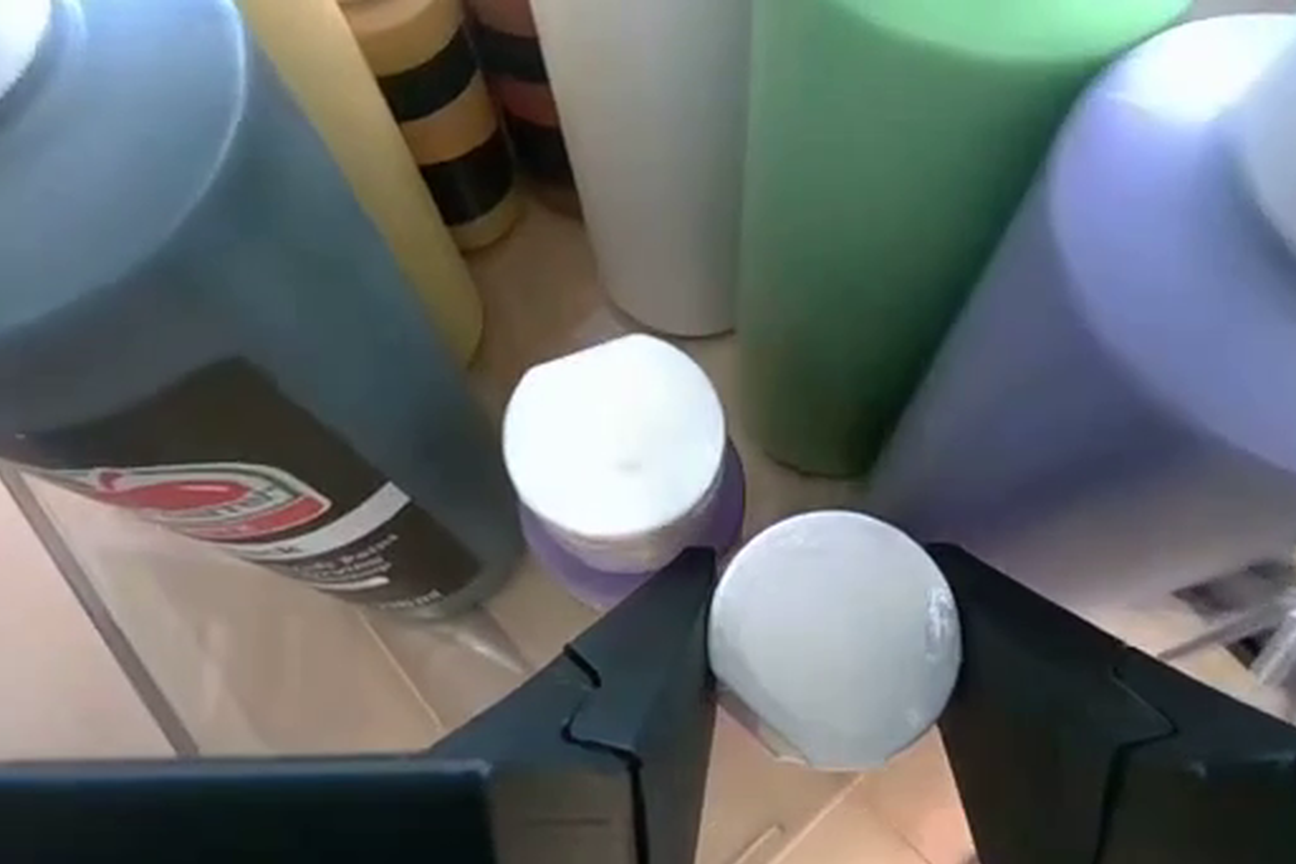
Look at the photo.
Need depth of the tall green bottle from the camera. Reply in plain English.
I'd estimate 8.8 centimetres.
Need depth of the white cap seen at (832,635) from the camera. Reply in plain English.
I'd estimate 8.6 centimetres.
Quick check: the white cap seen at (832,635) wider than 1 centimetre? (yes/no)
yes
